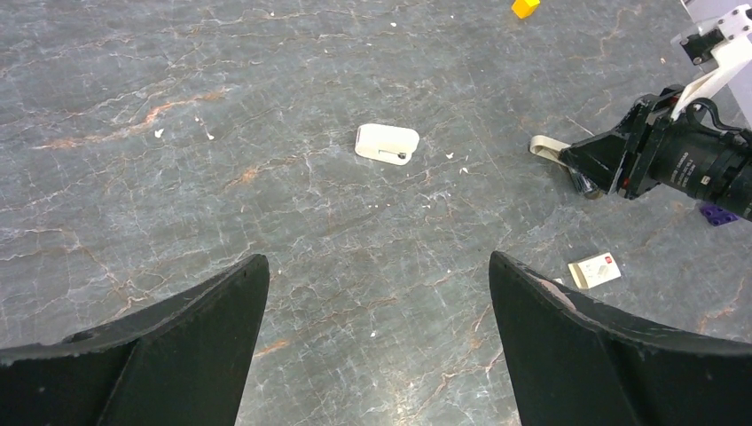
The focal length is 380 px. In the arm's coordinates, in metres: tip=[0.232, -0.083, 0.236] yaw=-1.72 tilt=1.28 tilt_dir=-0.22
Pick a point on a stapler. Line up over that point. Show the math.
Stapler: pixel (387, 143)
Where the gripper would land: (317, 326)
Error right in the picture ≈ 0.060 m
Error up in the picture ≈ 0.187 m
Picture right, in the arm's axes = (cos(yaw), sin(yaw)) = (cos(-1.72), sin(-1.72)) = (-0.149, -0.989)
Picture up, in the arm's axes = (-sin(yaw), cos(yaw)) = (0.989, -0.149)
Move = error right * picture right + error up * picture up = 0.060 * (-0.149, -0.989) + 0.187 * (0.989, -0.149) = (0.176, -0.087) m
Goal = tip + move = (0.232, -0.083) + (0.176, -0.087) = (0.408, -0.170) m
Length of the move = sqrt(0.176^2 + (-0.087)^2) = 0.196 m
Lined up already (within 0.02 m)? 0.196 >= 0.02, so no
